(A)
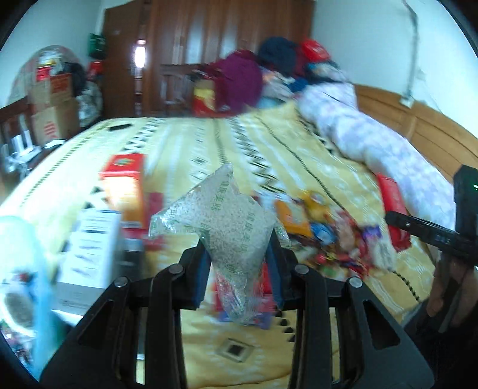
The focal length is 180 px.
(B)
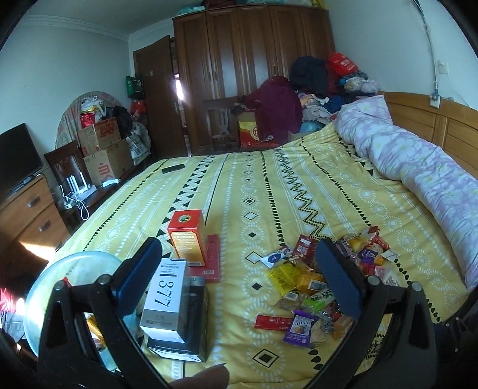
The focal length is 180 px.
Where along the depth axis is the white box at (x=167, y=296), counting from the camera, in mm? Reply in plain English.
Depth: 243 mm.

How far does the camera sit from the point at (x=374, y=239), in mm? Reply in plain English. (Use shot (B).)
Close to 389 mm.

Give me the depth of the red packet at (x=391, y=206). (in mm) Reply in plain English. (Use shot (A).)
189 mm.

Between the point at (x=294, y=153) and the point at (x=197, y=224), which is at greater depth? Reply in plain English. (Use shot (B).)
Looks like the point at (x=294, y=153).

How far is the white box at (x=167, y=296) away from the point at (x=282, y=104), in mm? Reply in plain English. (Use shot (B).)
About 1611 mm, straight-line.

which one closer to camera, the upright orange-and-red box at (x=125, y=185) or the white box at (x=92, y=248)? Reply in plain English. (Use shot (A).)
The white box is closest.

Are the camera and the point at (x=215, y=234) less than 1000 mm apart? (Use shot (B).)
Yes

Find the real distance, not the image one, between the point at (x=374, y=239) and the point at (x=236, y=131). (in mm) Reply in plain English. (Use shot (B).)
Approximately 1742 mm.

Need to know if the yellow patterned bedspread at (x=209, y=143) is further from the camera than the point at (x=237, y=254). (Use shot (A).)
Yes

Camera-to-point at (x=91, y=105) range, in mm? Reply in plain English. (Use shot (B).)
1217 mm from the camera.

